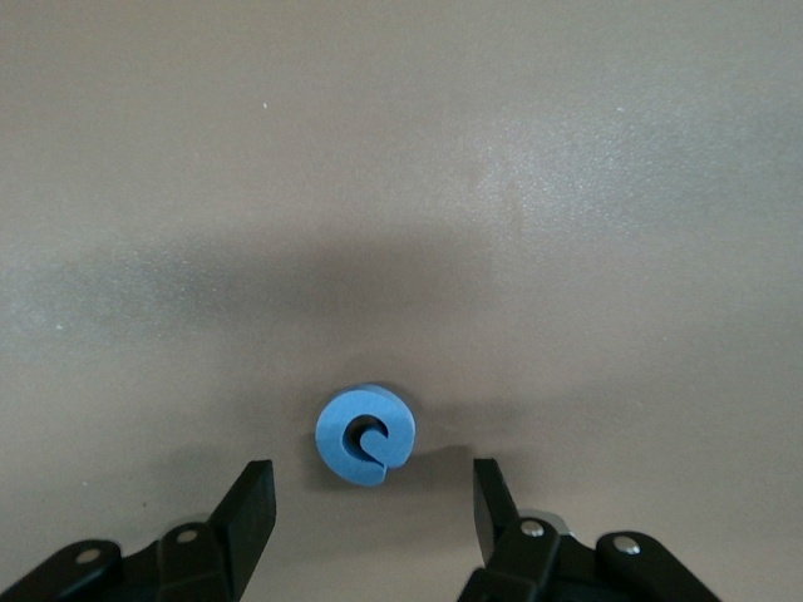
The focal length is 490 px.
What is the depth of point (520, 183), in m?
0.153
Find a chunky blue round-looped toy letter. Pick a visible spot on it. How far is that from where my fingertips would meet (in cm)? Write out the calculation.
Where the fingertips would meet: at (372, 479), depth ≈ 16.4 cm
Chunky blue round-looped toy letter: at (364, 413), depth ≈ 15.7 cm
Forward = object depth − fingertip depth = 15.7 − 16.4 = -0.7 cm
Right of the fingertips ≈ -0.2 cm
Down from the fingertips ≈ -2.4 cm
Total distance = √(forward² + right² + down²) = √((-0.7)² + (-0.2)² + (-2.4)²) = 2.5 cm
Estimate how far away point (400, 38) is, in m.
0.149
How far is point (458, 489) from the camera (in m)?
0.167
